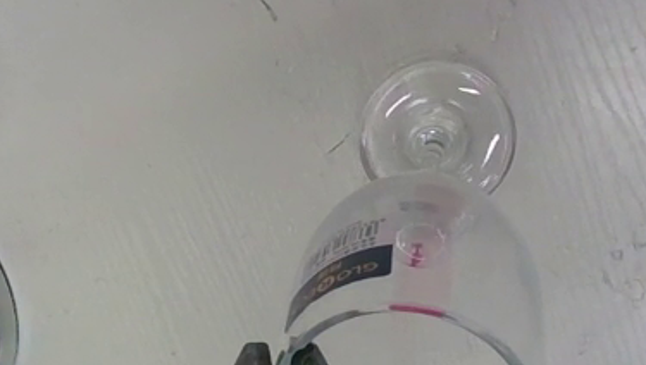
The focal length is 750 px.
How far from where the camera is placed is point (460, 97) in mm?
334

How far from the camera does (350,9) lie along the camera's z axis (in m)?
0.339

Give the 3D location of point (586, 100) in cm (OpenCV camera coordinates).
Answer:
(11.0, -3.3, 32.2)

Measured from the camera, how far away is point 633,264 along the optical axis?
32.9cm

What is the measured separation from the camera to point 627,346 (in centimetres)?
33.7

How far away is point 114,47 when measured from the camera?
36.9 cm

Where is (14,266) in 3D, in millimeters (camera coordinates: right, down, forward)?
(-174, 47, 409)

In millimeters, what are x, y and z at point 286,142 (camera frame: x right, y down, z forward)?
(-18, -18, 357)

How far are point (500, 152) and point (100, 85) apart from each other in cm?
19.7

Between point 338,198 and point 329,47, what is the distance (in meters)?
0.070

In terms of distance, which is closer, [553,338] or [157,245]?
[553,338]

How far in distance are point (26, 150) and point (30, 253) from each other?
0.190 ft

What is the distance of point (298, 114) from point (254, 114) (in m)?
0.022

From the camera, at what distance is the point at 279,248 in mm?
368

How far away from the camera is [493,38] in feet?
1.071

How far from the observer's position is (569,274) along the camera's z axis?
0.337 metres

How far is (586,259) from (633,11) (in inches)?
4.13

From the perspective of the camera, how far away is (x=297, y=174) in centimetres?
35.8

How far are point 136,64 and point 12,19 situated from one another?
7.2 cm

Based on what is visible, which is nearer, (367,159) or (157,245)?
(367,159)
